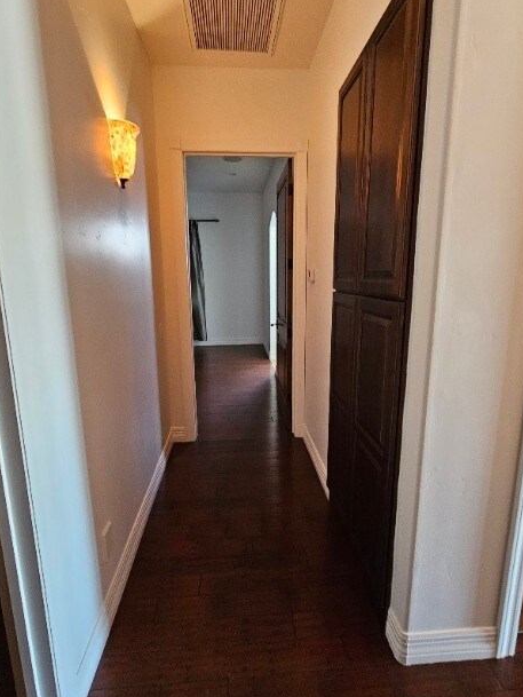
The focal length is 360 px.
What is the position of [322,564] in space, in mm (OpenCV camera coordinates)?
(284, 1022, 1752)

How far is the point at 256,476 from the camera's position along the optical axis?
2468 millimetres

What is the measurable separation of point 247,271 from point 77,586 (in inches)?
219

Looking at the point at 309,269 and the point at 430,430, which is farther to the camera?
the point at 309,269

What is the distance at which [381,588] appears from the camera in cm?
143

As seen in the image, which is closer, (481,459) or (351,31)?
(481,459)

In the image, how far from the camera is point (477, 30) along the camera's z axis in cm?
92

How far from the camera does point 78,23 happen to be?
1271mm

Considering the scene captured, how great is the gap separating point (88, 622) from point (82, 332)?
3.25 feet

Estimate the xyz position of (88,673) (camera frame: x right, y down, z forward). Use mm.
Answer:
(-577, 1080, 1218)

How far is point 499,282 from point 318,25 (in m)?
1.98

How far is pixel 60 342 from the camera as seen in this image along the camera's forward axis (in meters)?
1.10

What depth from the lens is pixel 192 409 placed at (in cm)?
292

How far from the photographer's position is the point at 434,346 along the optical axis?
1082 millimetres

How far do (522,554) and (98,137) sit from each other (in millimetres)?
2196

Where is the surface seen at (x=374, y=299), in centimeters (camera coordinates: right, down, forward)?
(44, -19, 144)

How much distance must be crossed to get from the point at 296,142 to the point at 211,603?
2.78 metres

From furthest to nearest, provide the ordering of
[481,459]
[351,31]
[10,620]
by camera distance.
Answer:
1. [351,31]
2. [481,459]
3. [10,620]

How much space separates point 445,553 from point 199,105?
2861 mm

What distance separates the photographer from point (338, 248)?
1885mm

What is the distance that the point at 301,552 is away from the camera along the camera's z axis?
182cm

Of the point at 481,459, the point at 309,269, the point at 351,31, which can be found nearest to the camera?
the point at 481,459

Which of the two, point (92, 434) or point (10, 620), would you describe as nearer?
point (10, 620)
